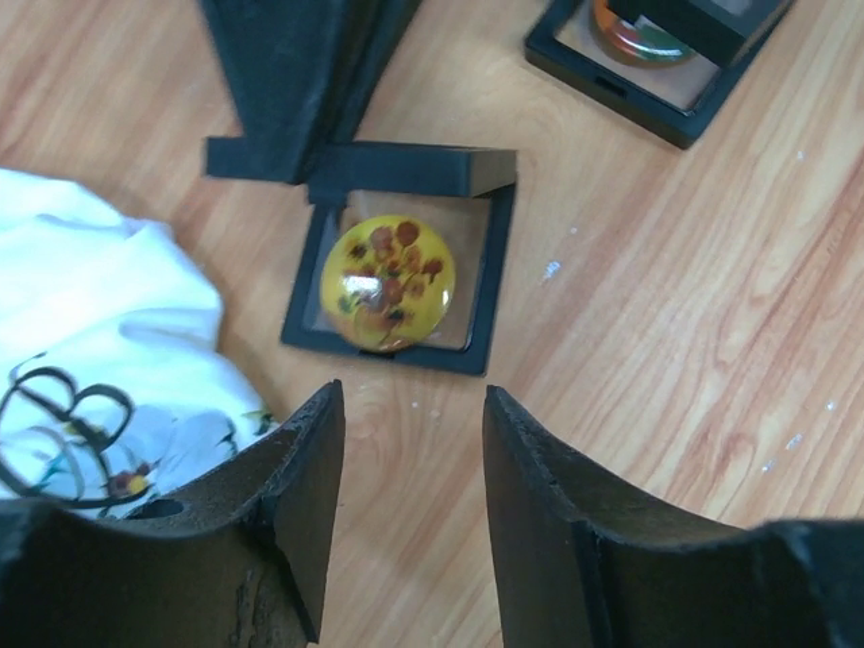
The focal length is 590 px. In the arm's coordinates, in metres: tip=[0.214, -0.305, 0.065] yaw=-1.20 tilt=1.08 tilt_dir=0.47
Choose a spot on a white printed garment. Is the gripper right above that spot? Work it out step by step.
White printed garment: at (12, 284)
Going straight down, the gripper lands at: (440, 407)
Error right in the picture ≈ -0.141 m
Error up in the picture ≈ 0.039 m
Picture right, in the arm's axes = (cos(yaw), sin(yaw)) = (cos(-1.20), sin(-1.20)) = (0.362, -0.932)
Picture up, in the arm's axes = (-sin(yaw), cos(yaw)) = (0.932, 0.362)
Move = error right · picture right + error up · picture up = -0.141 · (0.362, -0.932) + 0.039 · (0.932, 0.362) = (-0.015, 0.146) m
Goal = tip + move = (0.214, -0.305) + (-0.015, 0.146) = (0.199, -0.159) m
Length of the move = √((-0.015)² + 0.146²) = 0.147 m
Lined up (within 0.02 m)? 0.147 ≥ 0.02, so no
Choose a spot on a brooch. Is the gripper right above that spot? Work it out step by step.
Brooch: at (388, 284)
Going straight down, the gripper lands at: (440, 407)
Error right in the picture ≈ -0.012 m
Error up in the picture ≈ 0.036 m
Picture right, in the arm's axes = (cos(yaw), sin(yaw)) = (cos(-1.20), sin(-1.20)) = (0.362, -0.932)
Picture up, in the arm's axes = (-sin(yaw), cos(yaw)) = (0.932, 0.362)
Move = error right · picture right + error up · picture up = -0.012 · (0.362, -0.932) + 0.036 · (0.932, 0.362) = (0.029, 0.024) m
Goal = tip + move = (0.214, -0.305) + (0.029, 0.024) = (0.243, -0.281) m
Length of the move = √(0.029² + 0.024²) = 0.038 m
Lined up (within 0.02 m)? 0.038 ≥ 0.02, so no
